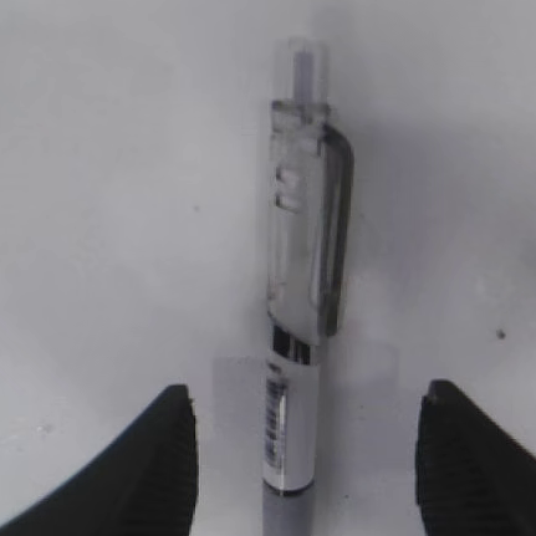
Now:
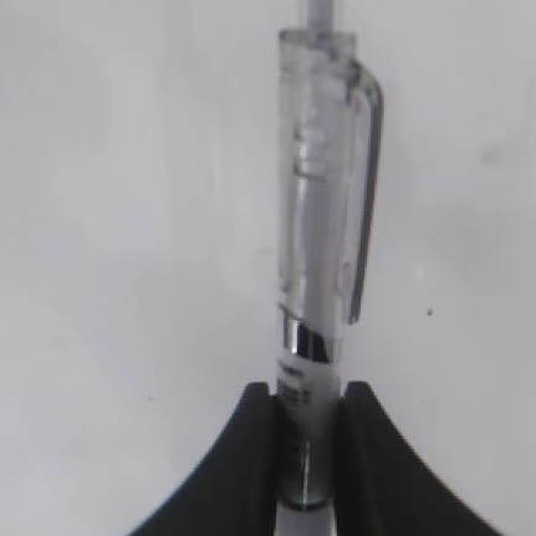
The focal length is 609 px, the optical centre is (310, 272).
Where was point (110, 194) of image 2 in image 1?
[75, 248]
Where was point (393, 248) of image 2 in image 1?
[441, 263]
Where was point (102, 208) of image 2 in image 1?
[70, 265]
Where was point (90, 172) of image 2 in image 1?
[45, 224]
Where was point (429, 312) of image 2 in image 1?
[501, 335]
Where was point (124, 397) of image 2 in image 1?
hidden
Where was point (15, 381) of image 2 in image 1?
[14, 472]
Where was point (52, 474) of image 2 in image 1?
out of view
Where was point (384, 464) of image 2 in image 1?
on the gripper
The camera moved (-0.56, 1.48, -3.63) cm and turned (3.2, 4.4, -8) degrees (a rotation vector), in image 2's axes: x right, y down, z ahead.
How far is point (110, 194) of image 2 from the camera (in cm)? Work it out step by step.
Same point in image 1: (75, 248)
Lens distortion: small
Corrected for the turn = (75, 248) rotated by (-3.2, -4.4, 8) degrees = (24, 245)
Parallax in x = 24 − 110 = -86 px
Pixels from centre = 24 − 310 = -286 px
Depth = (focal length × move right − pixels from centre × move ahead) / parallax = (609 × (-0.56) − (-286) × (-3.63)) / (-86) = (-341.04 − 1038.18) / (-86) = -1379.22 / (-86) = 16.0 cm
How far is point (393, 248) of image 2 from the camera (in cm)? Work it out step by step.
Same point in image 1: (441, 263)
Lens distortion: small
Corrected for the turn = (441, 263) rotated by (-3.2, -4.4, 8) degrees = (391, 312)
Parallax in y = 312 − 248 = 64 px
Pixels from centre = 312 − 272 = 40 px
Depth = (focal length × move down − pixels from centre × move ahead) / parallax = (609 × 1.48 − 40 × (-3.63)) / 64 = (901.32 − (-145.2)) / 64 = 1046.52 / 64 = 16.4 cm
